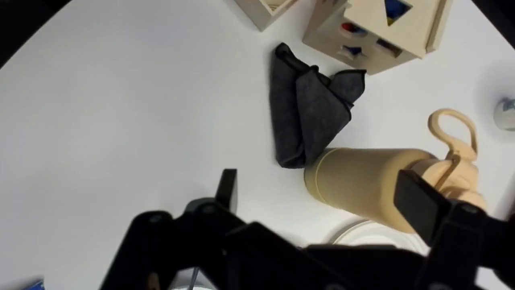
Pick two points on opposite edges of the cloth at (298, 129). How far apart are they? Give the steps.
Real size ≈ 15.6 cm
Edge pixels: (286, 167), (318, 72)
Size in pixels = √((318 − 286)² + (167 − 72)²) = 100 px
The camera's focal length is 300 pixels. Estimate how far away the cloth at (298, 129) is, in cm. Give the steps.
Depth = focal length × real size / size in pixels = 300 × 15.6 / 100 = 46.8 cm
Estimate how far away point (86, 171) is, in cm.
40.6
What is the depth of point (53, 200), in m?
0.396
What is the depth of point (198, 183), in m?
0.443
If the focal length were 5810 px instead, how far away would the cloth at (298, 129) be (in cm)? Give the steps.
Depth = focal length × real size / size in pixels = 5810 × 15.6 / 100 = 906.4 cm
